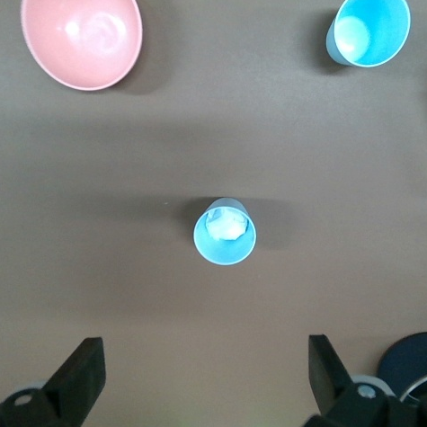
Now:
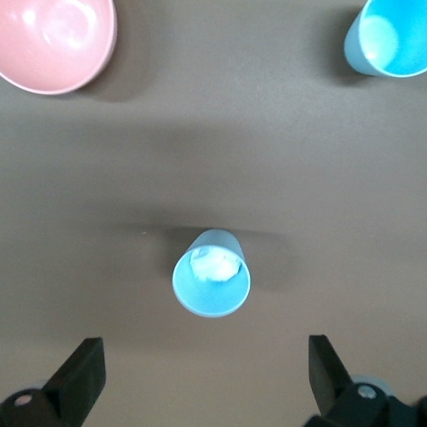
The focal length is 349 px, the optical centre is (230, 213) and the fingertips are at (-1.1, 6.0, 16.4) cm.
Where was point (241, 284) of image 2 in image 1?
[248, 240]
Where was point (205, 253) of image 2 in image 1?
[218, 216]
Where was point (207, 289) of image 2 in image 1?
[220, 245]
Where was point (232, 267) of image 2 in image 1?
[240, 227]
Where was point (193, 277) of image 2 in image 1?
[209, 236]
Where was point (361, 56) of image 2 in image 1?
[339, 50]
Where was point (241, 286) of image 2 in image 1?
[248, 241]
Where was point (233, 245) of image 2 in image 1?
[241, 208]
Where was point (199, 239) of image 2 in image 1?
[212, 205]
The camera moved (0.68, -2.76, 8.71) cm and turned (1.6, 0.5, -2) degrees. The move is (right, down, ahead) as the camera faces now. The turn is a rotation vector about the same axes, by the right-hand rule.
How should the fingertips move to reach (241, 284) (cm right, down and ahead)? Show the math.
Match in image 1: (248, 240)
Lens distortion: small
With the camera's turn undone = (248, 240) rotated by (-1.6, -0.5, 2) degrees = (244, 250)
Disparity in y = 250 - 284 = -34 px
Pixels from centre = 250 - 213 = 37 px
Depth = (focal length · move down - pixels from centre · move ahead) / disparity = (349 · (-2.76) - 37 · 8.71) / (-34) = (-963.24 - 322.27) / (-34) = -1285.51 / (-34) = 37.8 cm
Right of the camera = (x - centre x) · depth / focal length = (241 - 230) · 37.8 / 349 = 1.2 cm
Down from the camera = (y - centre y) · depth / focal length = (284 - 213) · 37.8 / 349 = 7.7 cm
Offset = (right, down, depth) - fingertips = (1.2, 7.7, 37.8) - (-1.1, 6.0, 16.4) = (2.3, 1.7, 21.4) cm
Would the fingertips close on that exact spot? no
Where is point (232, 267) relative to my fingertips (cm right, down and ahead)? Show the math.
Match in image 1: (240, 227)
Lens distortion: small
With the camera's turn undone = (240, 227) rotated by (-1.6, -0.5, 2) degrees = (236, 237)
Disparity in y = 237 - 267 = -30 px
Pixels from centre = 237 - 213 = 24 px
Depth = (focal length · move down - pixels from centre · move ahead) / disparity = (349 · (-2.76) - 24 · 8.71) / (-30) = (-963.24 - 209.04) / (-30) = -1172.28 / (-30) = 39.1 cm
Right of the camera = (x - centre x) · depth / focal length = (232 - 230) · 39.1 / 349 = 0.2 cm
Down from the camera = (y - centre y) · depth / focal length = (267 - 213) · 39.1 / 349 = 6.0 cm
Offset = (right, down, depth) - fingertips = (0.2, 6.0, 39.1) - (-1.1, 6.0, 16.4) = (1.3, 0.0, 22.7) cm
Would the fingertips close on that exact spot? no
